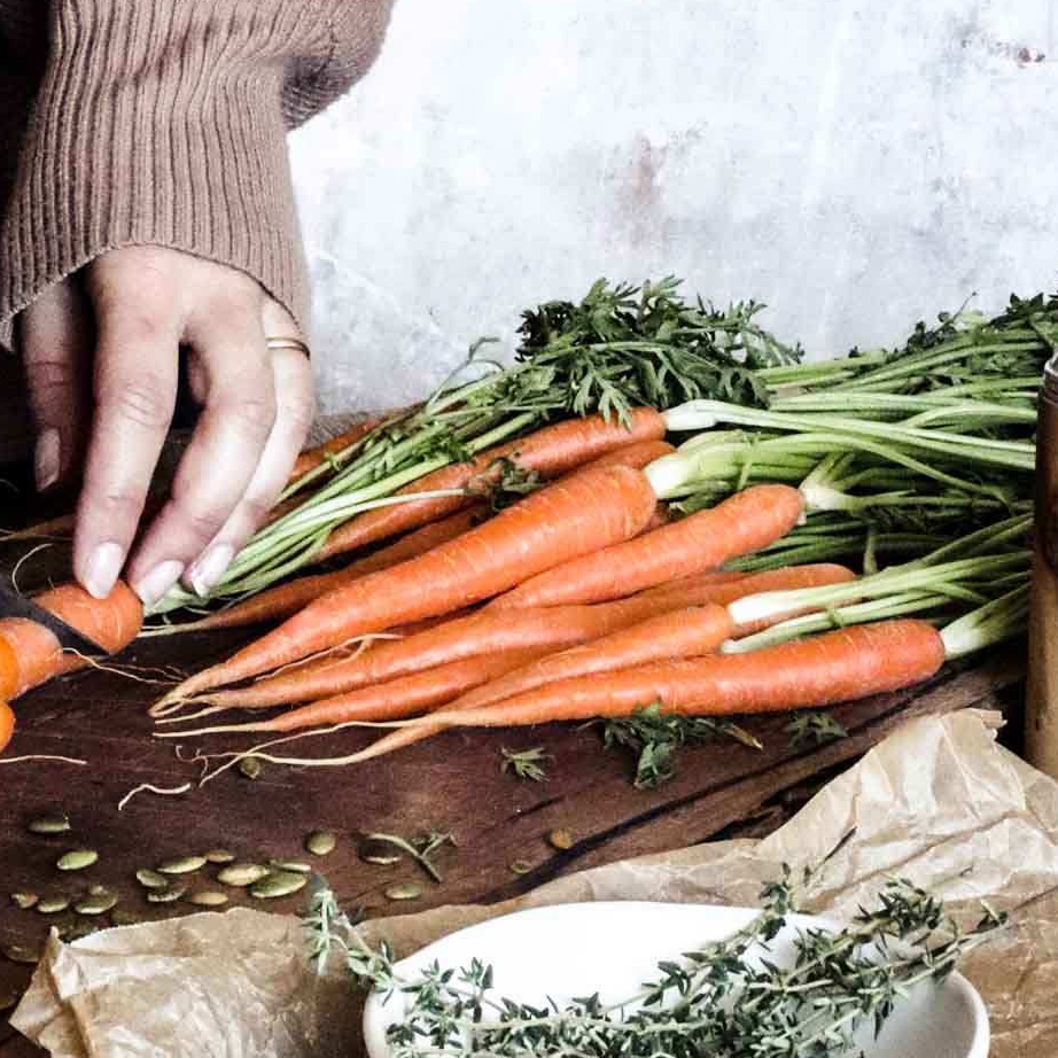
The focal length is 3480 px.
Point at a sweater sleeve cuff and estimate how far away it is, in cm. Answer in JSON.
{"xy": [163, 131], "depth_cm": 93.3}
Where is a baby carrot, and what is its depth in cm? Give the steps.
Pixel: (453, 569)
Opposite edges: (161, 699), (647, 483)
Apparent span = √((647 − 161)² + (699 − 483)²) = 532 px
Real span ≈ 14.9 cm
Distance from the camera = focal length × real span / apparent span = 3480 × 14.9 / 532 = 97.5 cm
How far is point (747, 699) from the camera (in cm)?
92.0
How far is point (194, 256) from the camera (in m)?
0.911
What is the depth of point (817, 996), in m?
0.725
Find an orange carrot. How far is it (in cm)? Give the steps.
Pixel: (510, 635)
Opposite edges: (207, 699), (839, 563)
Apparent span = √((839 − 207)² + (699 − 563)²) = 646 px
Real span ≈ 17.8 cm
Distance from the camera = focal length × real span / apparent span = 3480 × 17.8 / 646 = 95.9 cm
